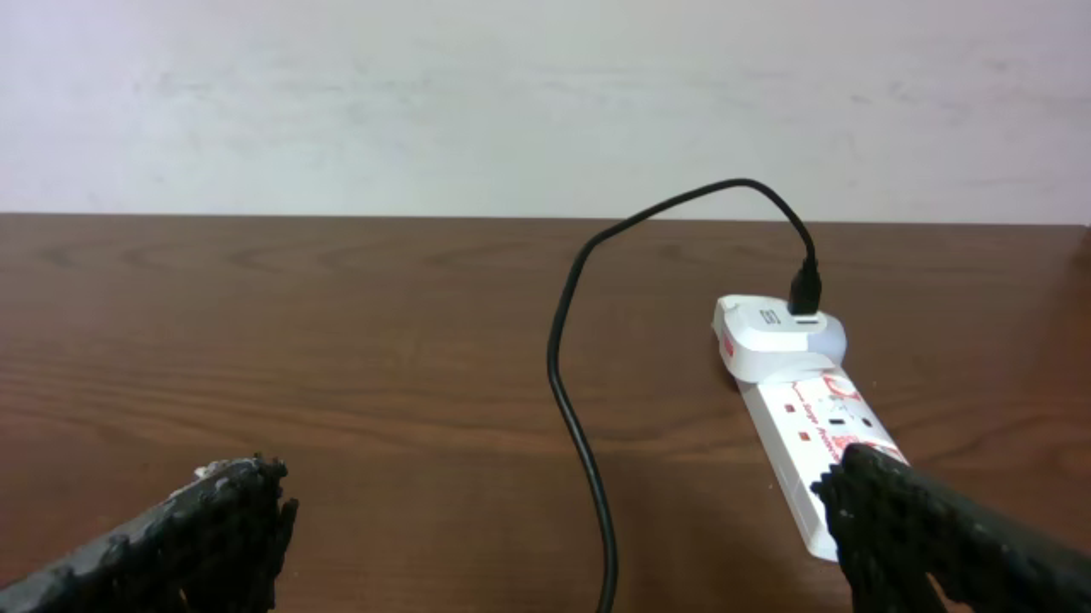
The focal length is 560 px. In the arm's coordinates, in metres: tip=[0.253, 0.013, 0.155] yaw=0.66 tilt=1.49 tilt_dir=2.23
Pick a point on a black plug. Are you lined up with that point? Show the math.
Black plug: at (805, 295)
Where the gripper would land if it went straight down: below the image
Gap right in the image ≈ 0.160 m
Gap up in the image ≈ 0.234 m
Image right, in the arm's axes = (cos(yaw), sin(yaw)) = (cos(0.66), sin(0.66)) = (0.790, 0.613)
Image up, in the arm's axes = (-sin(yaw), cos(yaw)) = (-0.613, 0.790)
Move = gap right · image right + gap up · image up = 0.160 · (0.790, 0.613) + 0.234 · (-0.613, 0.790) = (-0.017, 0.283) m
Target = tip + move = (0.253, 0.013) + (-0.017, 0.283) = (0.236, 0.296) m
Distance to move = √((-0.017)² + 0.283²) = 0.284 m
Lined up (within 0.02 m)? 0.284 ≥ 0.02, so no
